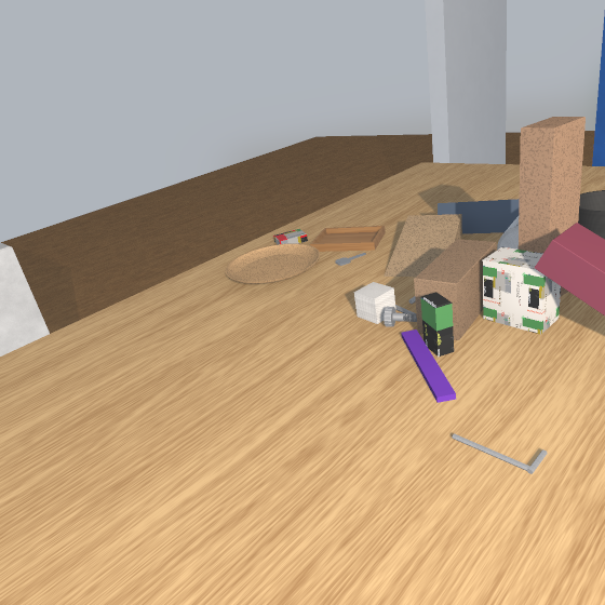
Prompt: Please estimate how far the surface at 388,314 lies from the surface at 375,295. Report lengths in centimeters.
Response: 3.1

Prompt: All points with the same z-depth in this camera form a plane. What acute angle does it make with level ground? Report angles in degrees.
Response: 64

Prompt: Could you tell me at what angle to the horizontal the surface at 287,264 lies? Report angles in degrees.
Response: 0

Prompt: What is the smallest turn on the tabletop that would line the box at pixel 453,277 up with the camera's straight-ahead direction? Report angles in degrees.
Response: 41

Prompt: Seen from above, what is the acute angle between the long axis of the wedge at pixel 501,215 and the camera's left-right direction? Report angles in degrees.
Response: 21

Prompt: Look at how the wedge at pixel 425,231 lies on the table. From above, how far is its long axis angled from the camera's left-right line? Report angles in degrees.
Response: 67

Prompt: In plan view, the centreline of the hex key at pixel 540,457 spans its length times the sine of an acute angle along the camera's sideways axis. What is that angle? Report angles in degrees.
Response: 40

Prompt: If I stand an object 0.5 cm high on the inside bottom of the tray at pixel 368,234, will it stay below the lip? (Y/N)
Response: Y

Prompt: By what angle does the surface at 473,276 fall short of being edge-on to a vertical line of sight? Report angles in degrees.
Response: 1

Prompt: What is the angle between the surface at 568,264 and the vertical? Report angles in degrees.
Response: 0

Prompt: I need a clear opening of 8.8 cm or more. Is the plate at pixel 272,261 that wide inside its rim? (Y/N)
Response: Y

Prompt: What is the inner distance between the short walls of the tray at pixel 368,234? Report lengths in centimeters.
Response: 10.4

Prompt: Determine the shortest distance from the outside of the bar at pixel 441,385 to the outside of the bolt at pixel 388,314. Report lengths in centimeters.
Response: 1.2

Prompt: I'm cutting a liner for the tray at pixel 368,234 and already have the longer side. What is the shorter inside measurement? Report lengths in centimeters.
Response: 7.2

